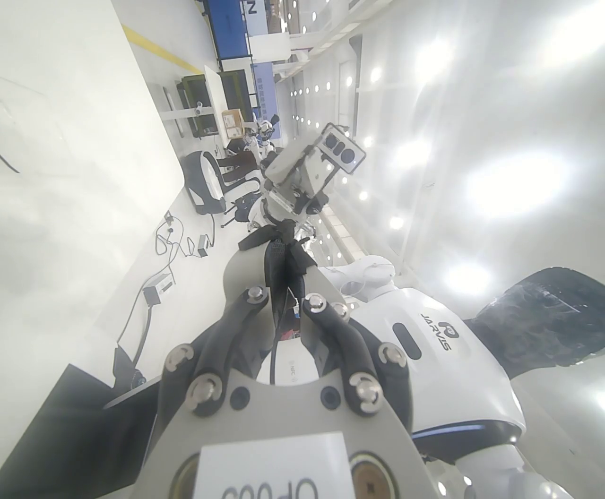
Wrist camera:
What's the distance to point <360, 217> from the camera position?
It's 556.3 centimeters away.

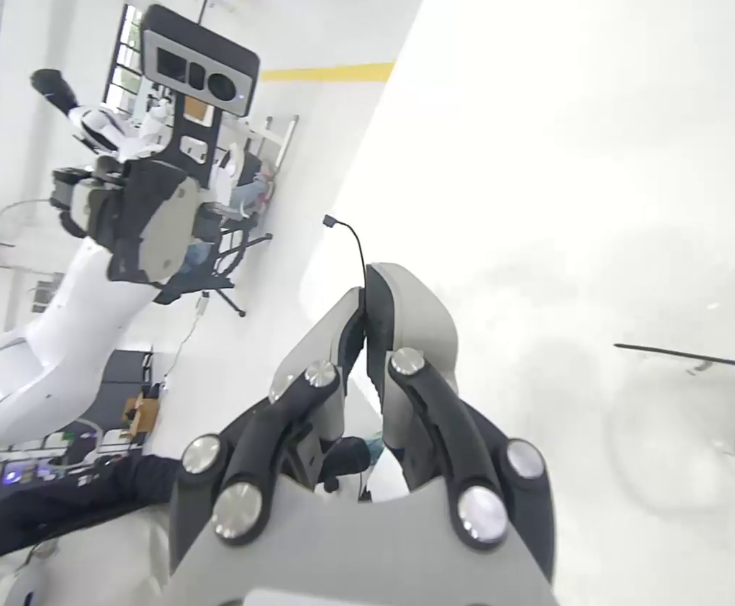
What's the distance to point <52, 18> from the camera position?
It's 441.3 centimeters away.

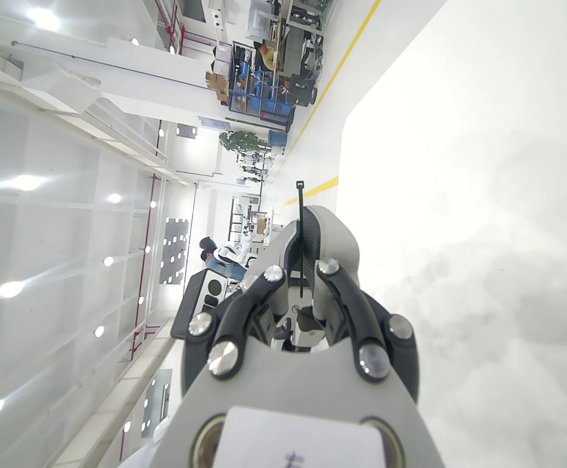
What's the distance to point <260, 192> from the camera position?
It's 669.5 centimeters away.

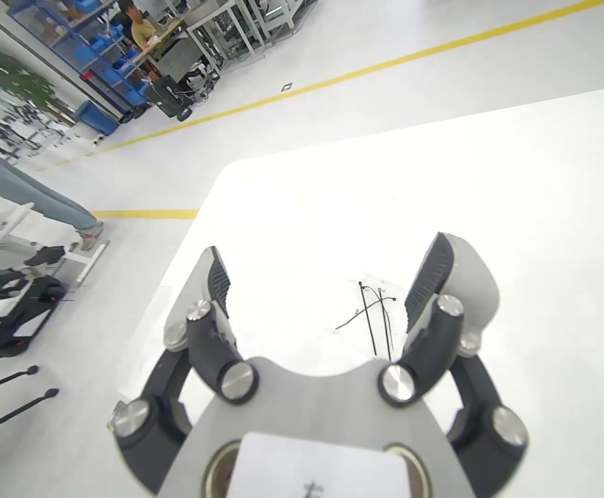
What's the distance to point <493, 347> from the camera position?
It's 23.2 centimeters away.

